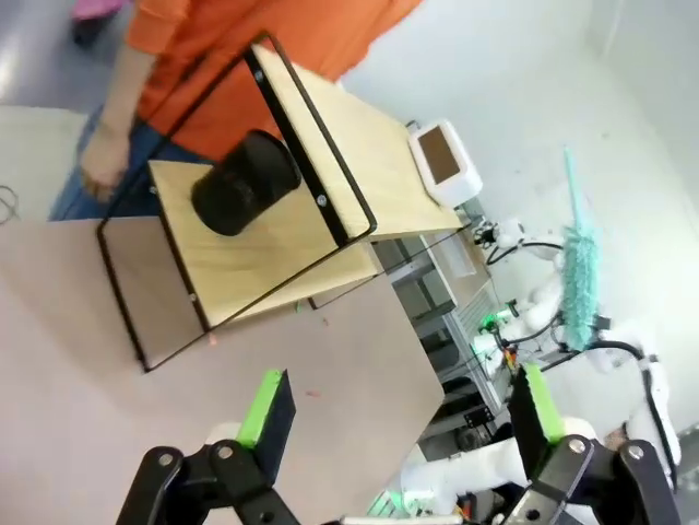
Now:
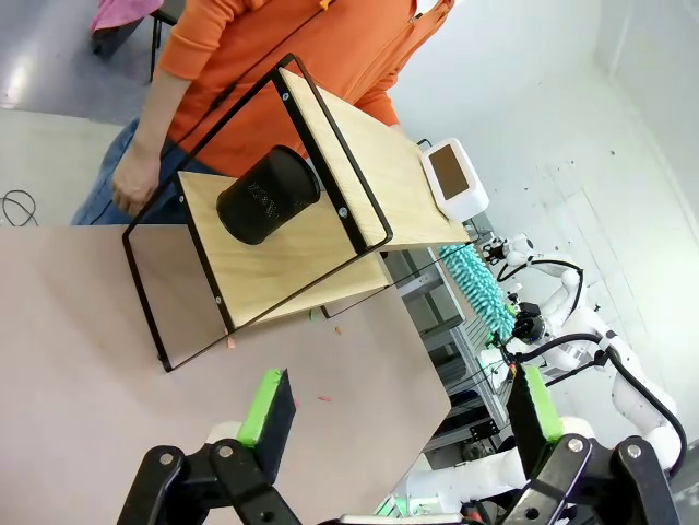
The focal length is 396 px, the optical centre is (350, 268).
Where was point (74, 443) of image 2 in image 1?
[50, 452]
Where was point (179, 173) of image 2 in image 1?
[150, 162]
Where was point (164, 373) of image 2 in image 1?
[142, 374]
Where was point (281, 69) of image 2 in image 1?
[253, 46]
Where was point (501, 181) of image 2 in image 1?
[493, 164]
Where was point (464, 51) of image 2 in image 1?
[454, 35]
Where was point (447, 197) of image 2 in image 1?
[437, 181]
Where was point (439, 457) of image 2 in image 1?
[433, 445]
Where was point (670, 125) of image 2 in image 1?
[663, 109]
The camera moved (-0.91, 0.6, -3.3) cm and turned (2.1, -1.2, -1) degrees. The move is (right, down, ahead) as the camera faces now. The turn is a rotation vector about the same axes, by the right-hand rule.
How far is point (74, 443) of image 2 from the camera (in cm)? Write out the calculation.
In image 1: (50, 452)
Lens distortion: too large to triangulate
Depth: about 33.0 cm
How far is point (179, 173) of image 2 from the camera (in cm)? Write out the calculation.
In image 1: (150, 162)
Lens distortion: too large to triangulate
Depth: about 44.0 cm
